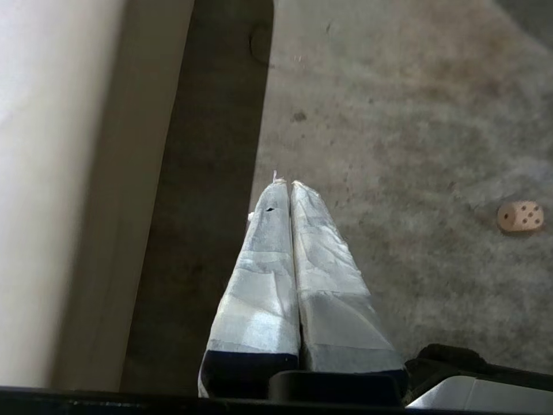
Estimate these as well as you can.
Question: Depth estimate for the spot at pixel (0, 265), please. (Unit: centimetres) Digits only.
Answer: 19.7

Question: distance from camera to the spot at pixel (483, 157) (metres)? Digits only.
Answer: 0.722

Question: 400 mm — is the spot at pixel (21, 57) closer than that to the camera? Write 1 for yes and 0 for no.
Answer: 1

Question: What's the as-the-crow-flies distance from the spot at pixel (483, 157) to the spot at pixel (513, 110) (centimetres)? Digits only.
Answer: 11.8

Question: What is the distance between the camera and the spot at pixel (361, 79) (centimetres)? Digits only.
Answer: 72.1

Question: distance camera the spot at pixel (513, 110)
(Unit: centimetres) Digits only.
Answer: 74.6

